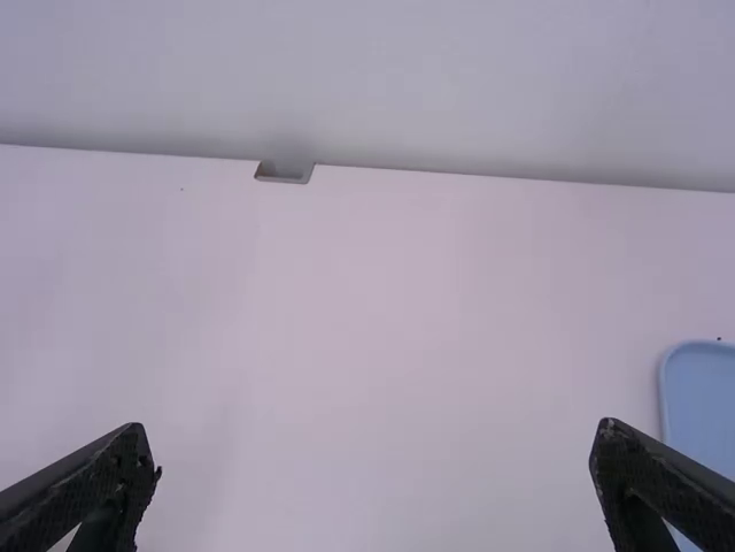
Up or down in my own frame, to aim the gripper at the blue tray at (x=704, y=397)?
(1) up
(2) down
(2)
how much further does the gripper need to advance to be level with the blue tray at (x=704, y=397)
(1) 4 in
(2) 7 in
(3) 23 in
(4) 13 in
(2)
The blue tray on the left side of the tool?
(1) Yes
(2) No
(2)
